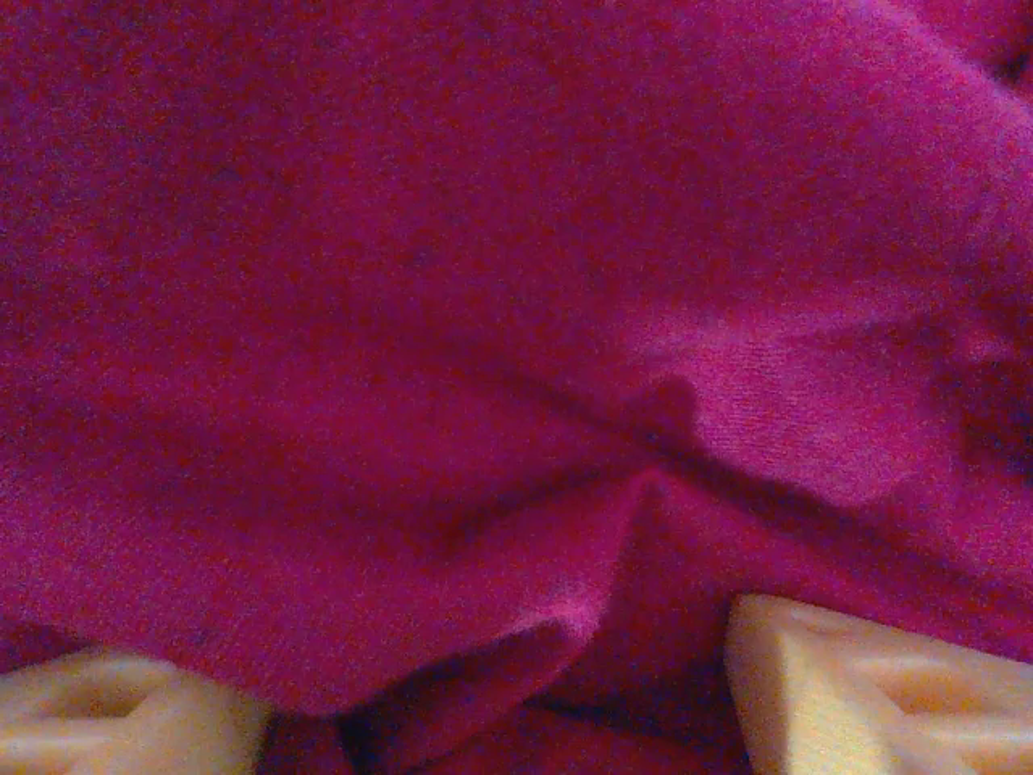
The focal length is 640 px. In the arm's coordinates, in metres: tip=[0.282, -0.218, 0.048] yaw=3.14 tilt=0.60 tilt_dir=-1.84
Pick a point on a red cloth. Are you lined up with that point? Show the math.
Red cloth: at (736, 359)
Where the gripper would land if lowered vertically: (512, 629)
Offset right in the image ≈ 0.025 m
Offset up in the image ≈ 0.037 m
Image right, in the arm's axes = (cos(yaw), sin(yaw)) = (cos(3.14), sin(3.14)) = (-1.000, 0.002)
Image up, in the arm's axes = (-sin(yaw), cos(yaw)) = (-0.002, -1.000)
Move = offset right × image right + offset up × image up = 0.025 × (-1.000, 0.002) + 0.037 × (-0.002, -1.000) = (-0.025, -0.037) m
Target = tip + move = (0.282, -0.218) + (-0.025, -0.037) = (0.257, -0.255) m
Distance to move = √((-0.025)² + (-0.037)²) = 0.045 m
Lined up (within 0.02 m)? 0.045 ≥ 0.02, so no
